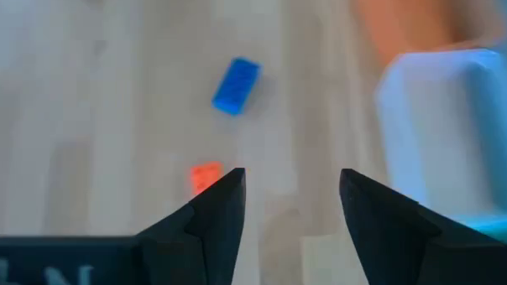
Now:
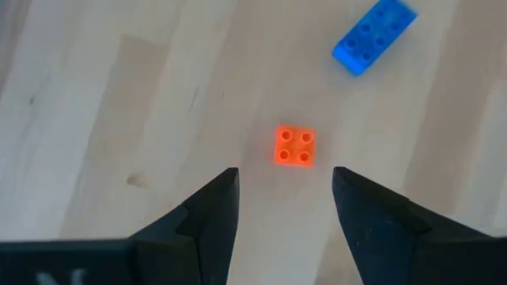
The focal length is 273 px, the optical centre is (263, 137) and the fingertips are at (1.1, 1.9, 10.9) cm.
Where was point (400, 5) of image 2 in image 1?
[247, 63]
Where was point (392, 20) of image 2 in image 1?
[245, 74]
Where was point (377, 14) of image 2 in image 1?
[233, 73]
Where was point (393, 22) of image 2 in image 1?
[246, 75]
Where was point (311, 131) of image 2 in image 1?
[217, 163]
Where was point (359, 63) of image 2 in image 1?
[234, 106]
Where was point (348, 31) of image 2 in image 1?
[218, 88]
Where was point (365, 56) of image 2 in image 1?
[236, 100]
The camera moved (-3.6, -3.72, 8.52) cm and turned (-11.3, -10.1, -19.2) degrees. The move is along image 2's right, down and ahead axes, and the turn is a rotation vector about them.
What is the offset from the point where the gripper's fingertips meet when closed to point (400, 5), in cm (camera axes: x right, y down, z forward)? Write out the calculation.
In image 1: (247, 63)
Lens distortion: small
With the camera's turn undone = (247, 63) rotated by (11.3, 10.1, 19.2) degrees = (332, 8)
Disparity in x = 332 − 400 = -68 px
Pixels from centre = 332 − 263 = 69 px
Depth = (focal length × move right − pixels from centre × move ahead) ÷ disparity = (273 × (-3.6) − 69 × 8.52) ÷ (-68) = (-982.8 − 587.88) ÷ (-68) = -1570.68 ÷ (-68) = 23.1 cm
Right of the camera ≈ 11.7 cm
Down from the camera ≈ -11.3 cm
From the fingertips = (right, down, depth) − fingertips = (11.7, -11.3, 23.1) − (1.1, 1.9, 10.9) = (10.6, -13.2, 12.2) cm
Between the fingers? no
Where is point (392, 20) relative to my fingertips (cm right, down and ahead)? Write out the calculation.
In image 1: (245, 74)
Lens distortion: small
With the camera's turn undone = (245, 74) rotated by (11.3, 10.1, 19.2) degrees = (326, 19)
Disparity in x = 326 − 392 = -66 px
Pixels from centre = 326 − 263 = 63 px
Depth = (focal length × move right − pixels from centre × move ahead) ÷ disparity = (273 × (-3.6) − 63 × 8.52) ÷ (-66) = (-982.8 − 536.76) ÷ (-66) = -1519.56 ÷ (-66) = 23.0 cm
Right of the camera ≈ 11.0 cm
Down from the camera ≈ -10.0 cm
From the fingertips = (right, down, depth) − fingertips = (11.0, -10.0, 23.0) − (1.1, 1.9, 10.9) = (9.9, -11.9, 12.1) cm
Between the fingers? no
